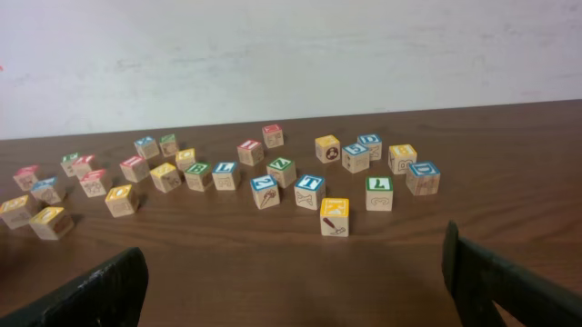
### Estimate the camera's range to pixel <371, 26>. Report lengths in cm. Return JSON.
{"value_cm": 51.7}

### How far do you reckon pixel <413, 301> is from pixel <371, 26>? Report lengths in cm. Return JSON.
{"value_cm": 44.7}

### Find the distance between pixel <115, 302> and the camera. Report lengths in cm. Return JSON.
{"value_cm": 7.9}

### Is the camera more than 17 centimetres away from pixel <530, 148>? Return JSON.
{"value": true}

